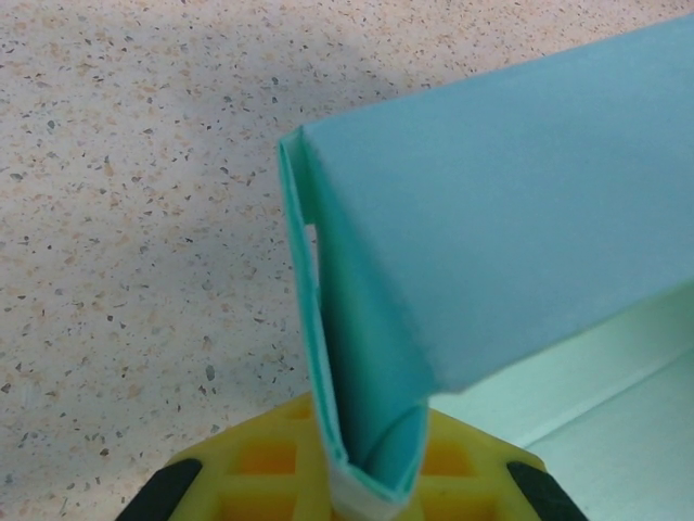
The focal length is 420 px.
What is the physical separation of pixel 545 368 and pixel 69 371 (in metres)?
0.175

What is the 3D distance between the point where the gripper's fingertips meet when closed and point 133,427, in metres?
0.095

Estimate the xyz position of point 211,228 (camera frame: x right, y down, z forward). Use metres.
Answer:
(-0.056, -0.013, 0.176)

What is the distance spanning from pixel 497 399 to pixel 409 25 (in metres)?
0.215

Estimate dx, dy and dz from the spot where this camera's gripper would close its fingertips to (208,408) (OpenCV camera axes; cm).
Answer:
(-5.2, 2.0, 6.1)

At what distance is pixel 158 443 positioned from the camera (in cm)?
14.6

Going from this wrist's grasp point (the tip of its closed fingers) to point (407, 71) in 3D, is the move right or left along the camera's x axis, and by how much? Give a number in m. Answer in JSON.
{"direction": "right", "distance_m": 0.033}

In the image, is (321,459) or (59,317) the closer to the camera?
(321,459)

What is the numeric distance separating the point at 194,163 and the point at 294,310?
3.06 inches

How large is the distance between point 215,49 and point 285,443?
0.198m

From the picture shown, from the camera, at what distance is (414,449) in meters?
0.060

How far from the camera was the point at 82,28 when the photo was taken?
188 mm

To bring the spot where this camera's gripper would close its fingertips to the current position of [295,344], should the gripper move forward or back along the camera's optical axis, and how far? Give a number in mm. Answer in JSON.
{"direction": "forward", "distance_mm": 77}

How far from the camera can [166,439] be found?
0.481 feet

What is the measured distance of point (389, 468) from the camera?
0.199 feet

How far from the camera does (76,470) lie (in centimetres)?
13.7

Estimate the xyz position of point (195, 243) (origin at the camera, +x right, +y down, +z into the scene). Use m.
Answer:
(-0.062, -0.007, 0.172)

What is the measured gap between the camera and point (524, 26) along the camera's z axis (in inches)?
11.18

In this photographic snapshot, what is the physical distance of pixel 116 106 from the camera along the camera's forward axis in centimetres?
18.1

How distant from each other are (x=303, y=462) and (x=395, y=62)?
227 mm

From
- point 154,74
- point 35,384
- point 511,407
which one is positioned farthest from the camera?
point 154,74

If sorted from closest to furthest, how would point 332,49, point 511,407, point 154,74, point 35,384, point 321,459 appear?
1. point 321,459
2. point 35,384
3. point 511,407
4. point 154,74
5. point 332,49

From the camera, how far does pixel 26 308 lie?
0.147 meters

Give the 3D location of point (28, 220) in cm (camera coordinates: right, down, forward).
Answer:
(-11.9, -1.5, 15.7)

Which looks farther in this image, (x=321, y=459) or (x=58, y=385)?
(x=58, y=385)

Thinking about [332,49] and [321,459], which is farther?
[332,49]

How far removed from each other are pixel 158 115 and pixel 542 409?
0.203 meters
